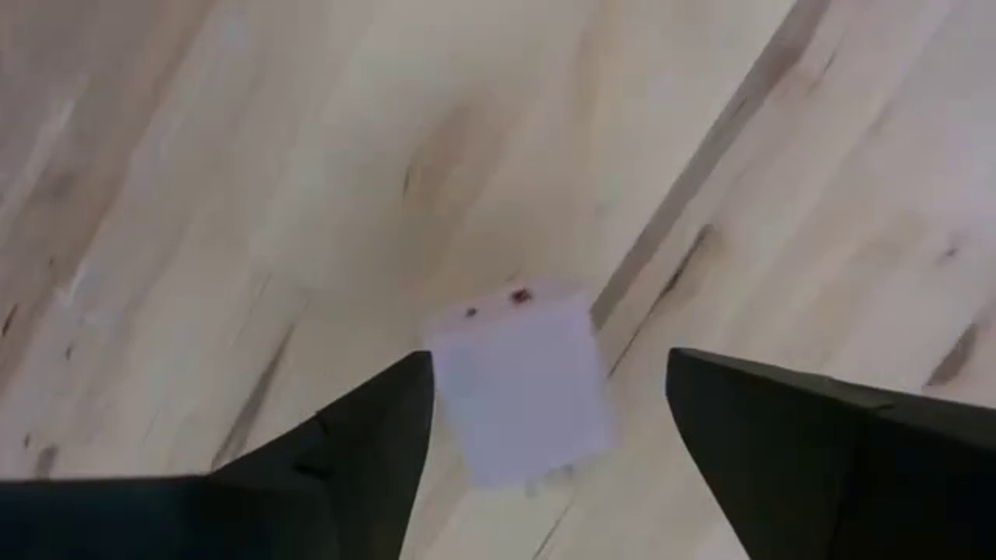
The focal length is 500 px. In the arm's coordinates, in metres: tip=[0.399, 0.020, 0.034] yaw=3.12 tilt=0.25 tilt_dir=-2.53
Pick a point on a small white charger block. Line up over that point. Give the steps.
Small white charger block: at (514, 381)
Going straight down, the gripper lands at: (537, 353)
Gap right in the image ≈ -0.006 m
Gap up in the image ≈ -0.007 m
Image right, in the arm's axes = (cos(yaw), sin(yaw)) = (cos(3.12), sin(3.12)) = (-1.000, 0.022)
Image up, in the arm's axes = (-sin(yaw), cos(yaw)) = (-0.022, -1.000)
Move = gap right × image right + gap up × image up = -0.006 × (-1.000, 0.022) + (-0.007) × (-0.022, -1.000) = (0.006, 0.007) m
Target = tip + move = (0.399, 0.020) + (0.006, 0.007) = (0.405, 0.027) m
Distance to move = √(0.006² + 0.007²) = 0.009 m
Lined up before the move (within 0.02 m)? 0.009 < 0.02, so yes
